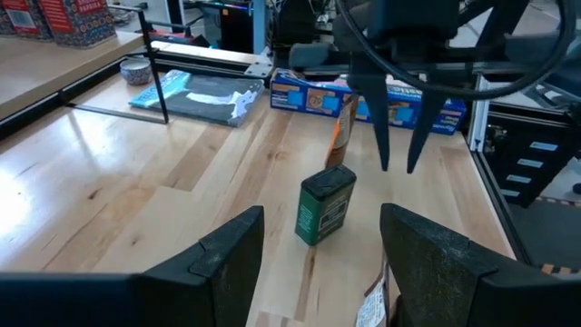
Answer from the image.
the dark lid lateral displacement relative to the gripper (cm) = right 2.1
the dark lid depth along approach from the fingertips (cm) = 17.8
